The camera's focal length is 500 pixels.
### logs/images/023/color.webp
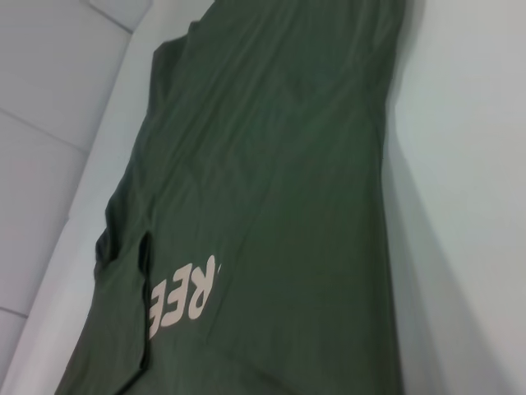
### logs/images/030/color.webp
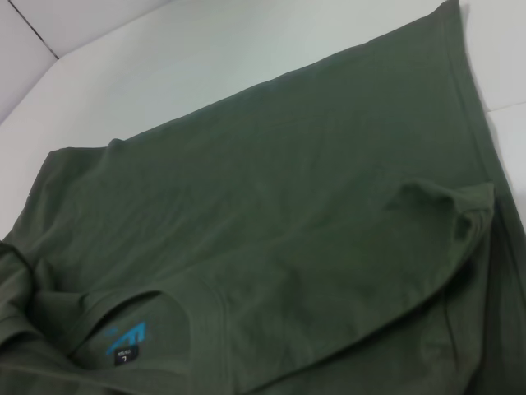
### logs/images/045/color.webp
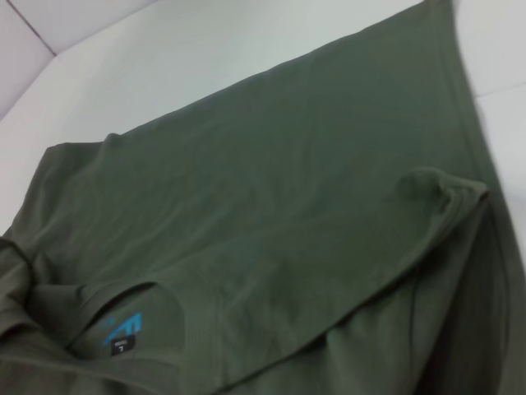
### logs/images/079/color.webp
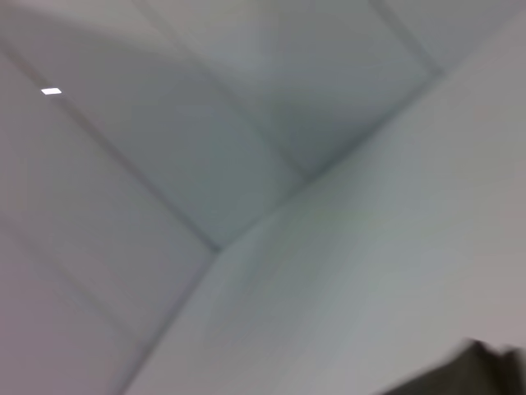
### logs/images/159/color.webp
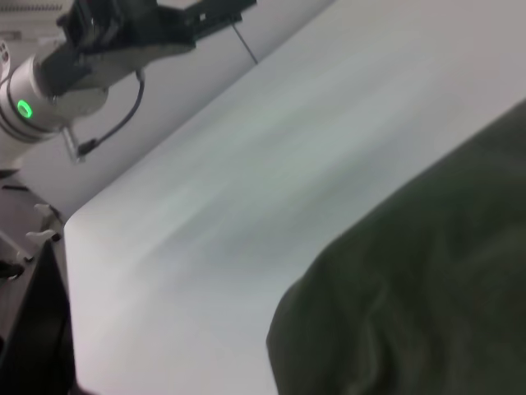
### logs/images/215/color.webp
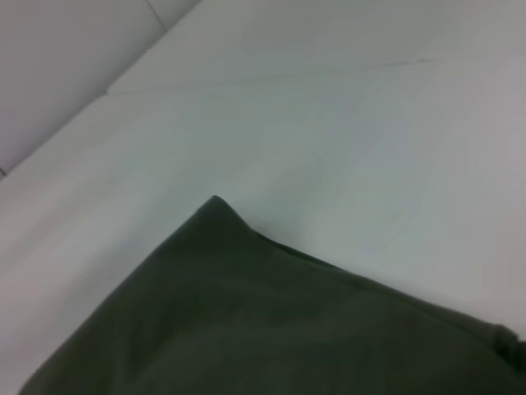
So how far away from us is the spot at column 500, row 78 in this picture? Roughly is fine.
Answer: 37 cm
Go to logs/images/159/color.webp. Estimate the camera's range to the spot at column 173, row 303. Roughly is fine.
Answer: 44 cm
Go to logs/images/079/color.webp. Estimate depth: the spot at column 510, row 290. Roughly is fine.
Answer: 39 cm
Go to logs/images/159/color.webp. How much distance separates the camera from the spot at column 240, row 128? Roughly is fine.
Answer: 66 cm
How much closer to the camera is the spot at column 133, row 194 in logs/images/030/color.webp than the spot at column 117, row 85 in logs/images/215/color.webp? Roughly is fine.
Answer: 35 cm
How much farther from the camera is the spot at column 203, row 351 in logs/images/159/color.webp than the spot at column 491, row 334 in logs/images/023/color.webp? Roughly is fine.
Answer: 16 cm
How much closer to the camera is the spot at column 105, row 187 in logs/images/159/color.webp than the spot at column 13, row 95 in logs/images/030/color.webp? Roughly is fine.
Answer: 23 cm
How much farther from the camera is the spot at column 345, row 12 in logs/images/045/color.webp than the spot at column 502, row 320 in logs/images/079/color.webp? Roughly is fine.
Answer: 16 cm
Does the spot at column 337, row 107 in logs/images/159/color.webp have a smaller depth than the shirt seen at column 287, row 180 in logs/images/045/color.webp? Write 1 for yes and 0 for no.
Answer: 0
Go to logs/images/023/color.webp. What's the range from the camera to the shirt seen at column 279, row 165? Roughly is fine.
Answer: 38 cm
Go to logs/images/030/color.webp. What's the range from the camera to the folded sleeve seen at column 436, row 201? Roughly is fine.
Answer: 30 cm
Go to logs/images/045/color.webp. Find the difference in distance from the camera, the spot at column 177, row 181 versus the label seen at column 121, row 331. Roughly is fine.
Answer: 12 cm
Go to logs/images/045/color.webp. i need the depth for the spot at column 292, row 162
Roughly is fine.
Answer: 40 cm
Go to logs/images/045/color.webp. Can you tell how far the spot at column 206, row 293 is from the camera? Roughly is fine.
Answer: 34 cm
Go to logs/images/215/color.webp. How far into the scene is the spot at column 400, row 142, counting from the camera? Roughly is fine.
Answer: 37 cm
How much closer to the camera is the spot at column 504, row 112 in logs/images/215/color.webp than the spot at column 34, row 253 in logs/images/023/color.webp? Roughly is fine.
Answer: 67 cm
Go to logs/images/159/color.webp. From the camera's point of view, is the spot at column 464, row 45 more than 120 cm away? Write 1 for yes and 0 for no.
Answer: 0
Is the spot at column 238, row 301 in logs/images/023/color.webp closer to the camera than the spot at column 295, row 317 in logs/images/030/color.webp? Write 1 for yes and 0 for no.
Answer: 0
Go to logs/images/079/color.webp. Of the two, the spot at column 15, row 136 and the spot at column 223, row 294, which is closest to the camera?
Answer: the spot at column 223, row 294
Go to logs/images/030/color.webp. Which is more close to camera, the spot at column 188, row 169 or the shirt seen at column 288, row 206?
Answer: the shirt seen at column 288, row 206
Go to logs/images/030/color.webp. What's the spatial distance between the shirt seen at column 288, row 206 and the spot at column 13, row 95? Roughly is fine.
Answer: 88 cm
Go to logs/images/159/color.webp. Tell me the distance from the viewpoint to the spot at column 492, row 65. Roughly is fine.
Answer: 43 cm
